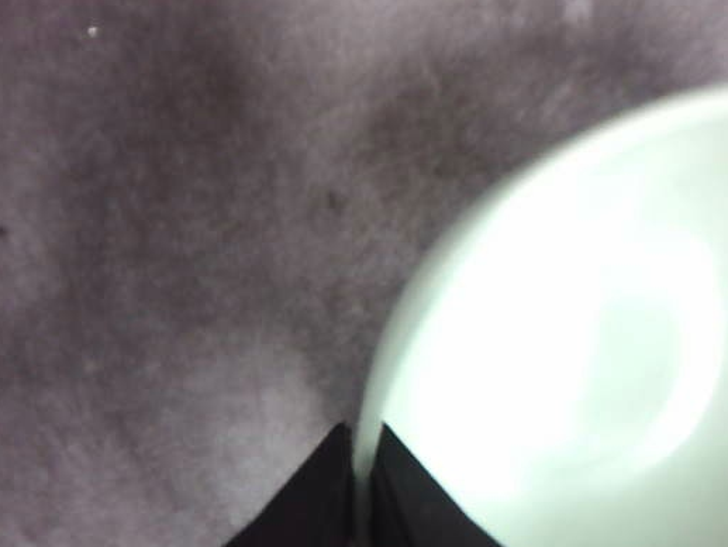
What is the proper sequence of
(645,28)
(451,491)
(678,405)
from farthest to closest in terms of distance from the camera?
(645,28) > (678,405) > (451,491)

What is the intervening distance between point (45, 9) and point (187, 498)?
11.5 centimetres

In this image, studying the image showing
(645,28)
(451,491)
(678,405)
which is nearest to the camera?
(451,491)

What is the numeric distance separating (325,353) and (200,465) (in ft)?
0.131

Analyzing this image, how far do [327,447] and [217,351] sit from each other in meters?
0.053

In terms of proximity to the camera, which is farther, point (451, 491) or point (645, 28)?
point (645, 28)

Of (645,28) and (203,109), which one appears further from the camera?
(645,28)

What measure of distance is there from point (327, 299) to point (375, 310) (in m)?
0.013

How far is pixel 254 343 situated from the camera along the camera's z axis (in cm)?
15.4

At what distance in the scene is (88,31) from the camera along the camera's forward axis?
14.3 centimetres

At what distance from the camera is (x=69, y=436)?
0.474ft

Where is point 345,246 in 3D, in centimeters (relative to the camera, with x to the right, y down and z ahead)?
(-0.5, -0.7, 15.9)

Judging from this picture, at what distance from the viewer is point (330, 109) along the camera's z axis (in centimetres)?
15.7

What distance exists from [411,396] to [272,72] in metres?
0.083

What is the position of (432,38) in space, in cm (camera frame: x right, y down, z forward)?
(1.7, -5.9, 16.3)

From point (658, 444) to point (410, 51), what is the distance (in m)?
0.114

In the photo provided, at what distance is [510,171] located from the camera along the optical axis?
0.170m

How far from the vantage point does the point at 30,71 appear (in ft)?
0.459

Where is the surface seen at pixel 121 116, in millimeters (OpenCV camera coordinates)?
(-54, -35, 145)

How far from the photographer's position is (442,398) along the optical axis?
0.459 feet

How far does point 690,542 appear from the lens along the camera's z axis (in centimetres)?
14.5

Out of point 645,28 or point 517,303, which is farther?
point 645,28

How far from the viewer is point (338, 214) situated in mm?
158
